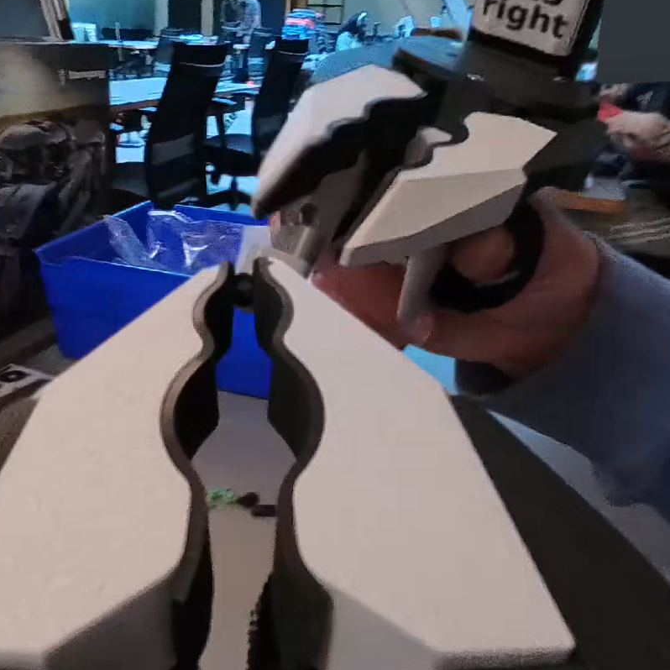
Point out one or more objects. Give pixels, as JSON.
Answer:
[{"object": "small black pin", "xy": [239, 298]}]

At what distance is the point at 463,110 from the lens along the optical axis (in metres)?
0.24

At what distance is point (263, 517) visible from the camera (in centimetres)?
42.2

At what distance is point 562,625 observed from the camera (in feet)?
0.23

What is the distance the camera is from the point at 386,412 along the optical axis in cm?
9.4

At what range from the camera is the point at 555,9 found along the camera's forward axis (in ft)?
0.84

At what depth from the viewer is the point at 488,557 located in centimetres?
7.5

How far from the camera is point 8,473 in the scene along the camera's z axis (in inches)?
3.05
